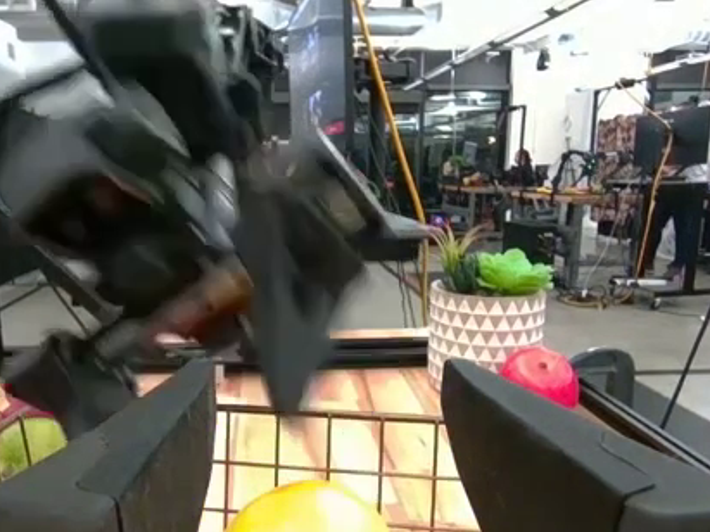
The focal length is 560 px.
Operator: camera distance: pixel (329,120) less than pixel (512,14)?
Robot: Yes
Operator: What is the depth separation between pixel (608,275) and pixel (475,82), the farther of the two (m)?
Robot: 0.78
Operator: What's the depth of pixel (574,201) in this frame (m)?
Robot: 4.75
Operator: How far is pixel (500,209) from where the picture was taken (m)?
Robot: 5.31
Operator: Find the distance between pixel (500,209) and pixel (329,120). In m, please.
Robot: 4.42
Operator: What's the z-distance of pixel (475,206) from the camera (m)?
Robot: 5.38
